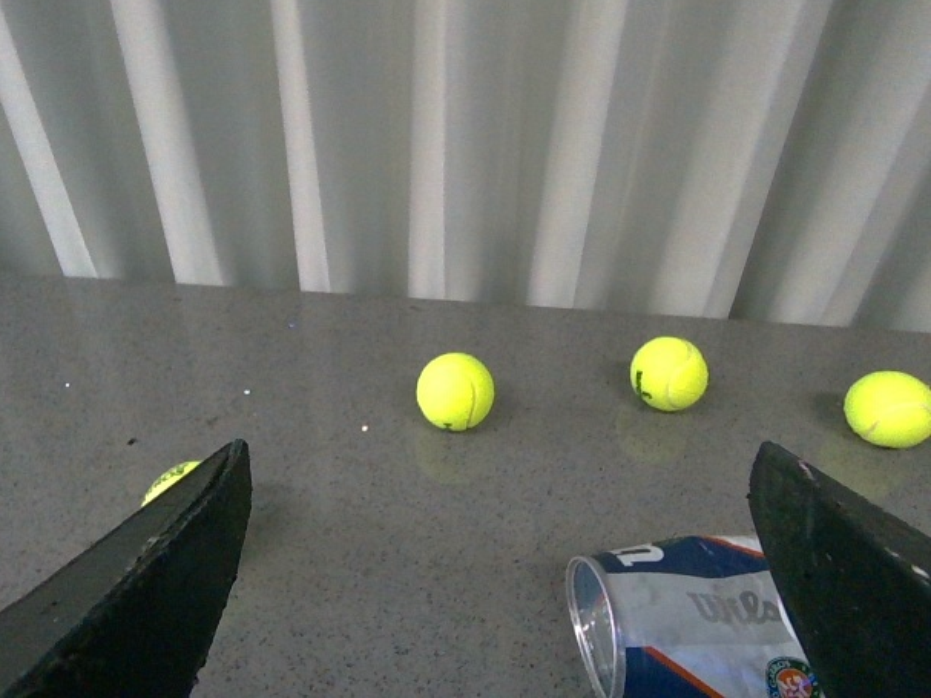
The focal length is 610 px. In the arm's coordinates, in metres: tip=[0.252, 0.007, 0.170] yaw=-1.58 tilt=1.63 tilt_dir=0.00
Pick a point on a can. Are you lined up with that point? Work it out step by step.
Can: pixel (680, 617)
Spot straight below the gripper: below the picture
Gap right in the picture: about 0.109 m
Gap up in the picture: about 0.118 m
Picture right, in the arm's axes = (cos(yaw), sin(yaw)) = (cos(-1.58), sin(-1.58)) = (-0.009, -1.000)
Picture up, in the arm's axes = (-sin(yaw), cos(yaw)) = (1.000, -0.009)
Move = gap right * picture right + gap up * picture up = 0.109 * (-0.009, -1.000) + 0.118 * (1.000, -0.009) = (0.117, -0.110) m
Target = tip + move = (0.252, 0.007) + (0.117, -0.110) = (0.369, -0.103) m
Length of the move = sqrt(0.117^2 + (-0.110)^2) = 0.161 m
Lined up (within 0.02 m)? 0.161 >= 0.02, so no
